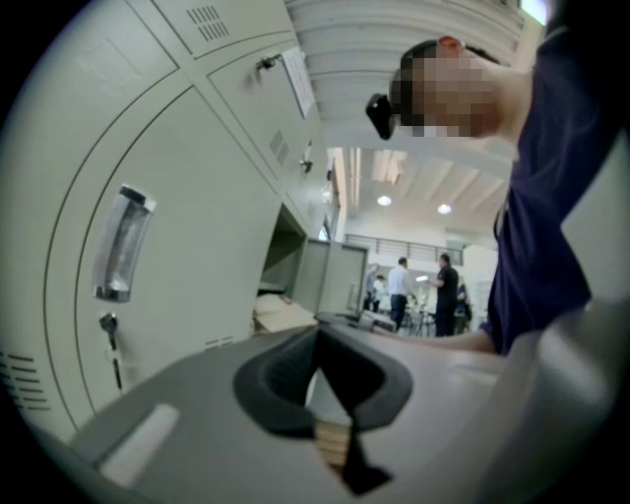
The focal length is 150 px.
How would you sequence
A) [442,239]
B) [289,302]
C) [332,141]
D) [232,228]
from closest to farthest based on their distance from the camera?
[232,228], [289,302], [332,141], [442,239]

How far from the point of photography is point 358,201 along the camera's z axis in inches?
230.37

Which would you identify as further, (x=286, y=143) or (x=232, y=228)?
(x=286, y=143)

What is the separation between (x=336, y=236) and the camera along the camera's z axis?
5574 mm

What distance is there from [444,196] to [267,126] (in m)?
6.675

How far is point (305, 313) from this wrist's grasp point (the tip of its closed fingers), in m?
0.281

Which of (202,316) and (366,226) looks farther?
(366,226)

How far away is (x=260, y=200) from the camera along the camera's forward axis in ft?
0.913

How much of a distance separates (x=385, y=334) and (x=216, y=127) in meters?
0.462

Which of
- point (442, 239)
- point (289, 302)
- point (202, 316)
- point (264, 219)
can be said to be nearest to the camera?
point (202, 316)

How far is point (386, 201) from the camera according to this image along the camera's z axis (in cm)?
525.7

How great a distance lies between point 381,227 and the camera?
5.737 m

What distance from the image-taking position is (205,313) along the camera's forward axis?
0.181 m

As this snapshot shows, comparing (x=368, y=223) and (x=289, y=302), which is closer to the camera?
(x=289, y=302)

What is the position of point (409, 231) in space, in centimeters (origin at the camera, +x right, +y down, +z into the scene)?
(367.9, -79.7, 538.3)

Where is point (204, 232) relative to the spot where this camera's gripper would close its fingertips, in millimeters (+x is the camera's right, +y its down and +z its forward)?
(-160, -79, 62)

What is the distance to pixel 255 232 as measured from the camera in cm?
27.9

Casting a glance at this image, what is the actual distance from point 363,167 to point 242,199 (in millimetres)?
5066

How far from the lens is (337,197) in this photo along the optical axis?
5.159m

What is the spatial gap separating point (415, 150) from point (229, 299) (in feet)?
6.074

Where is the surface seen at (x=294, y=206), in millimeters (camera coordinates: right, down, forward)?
(-67, -137, 432)

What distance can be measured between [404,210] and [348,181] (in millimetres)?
2654

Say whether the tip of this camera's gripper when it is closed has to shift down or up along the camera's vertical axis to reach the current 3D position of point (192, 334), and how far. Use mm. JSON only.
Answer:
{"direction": "down", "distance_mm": 63}

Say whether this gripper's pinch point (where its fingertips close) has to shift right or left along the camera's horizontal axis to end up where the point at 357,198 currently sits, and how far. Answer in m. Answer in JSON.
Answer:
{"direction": "right", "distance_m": 1.595}

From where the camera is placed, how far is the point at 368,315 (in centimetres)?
32.0

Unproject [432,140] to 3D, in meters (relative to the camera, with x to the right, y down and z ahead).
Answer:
(1.092, -1.056, 0.994)

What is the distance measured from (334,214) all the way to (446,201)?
14.854 ft
